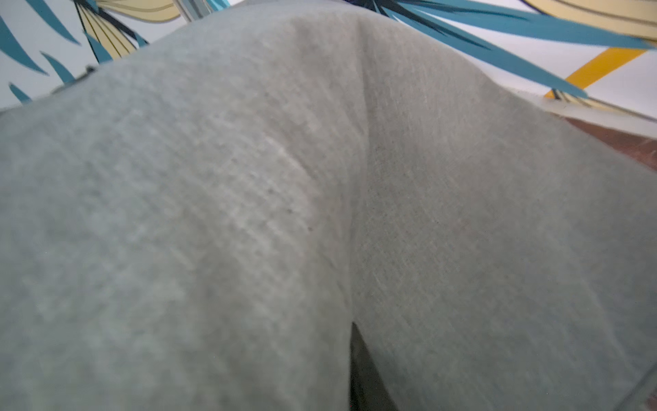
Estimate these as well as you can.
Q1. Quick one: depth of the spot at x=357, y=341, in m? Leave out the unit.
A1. 0.095

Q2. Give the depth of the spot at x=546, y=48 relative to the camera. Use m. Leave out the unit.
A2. 0.198

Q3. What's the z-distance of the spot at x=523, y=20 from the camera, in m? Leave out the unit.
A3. 0.192

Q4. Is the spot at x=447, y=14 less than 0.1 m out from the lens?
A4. no

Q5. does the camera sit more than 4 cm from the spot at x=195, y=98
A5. yes

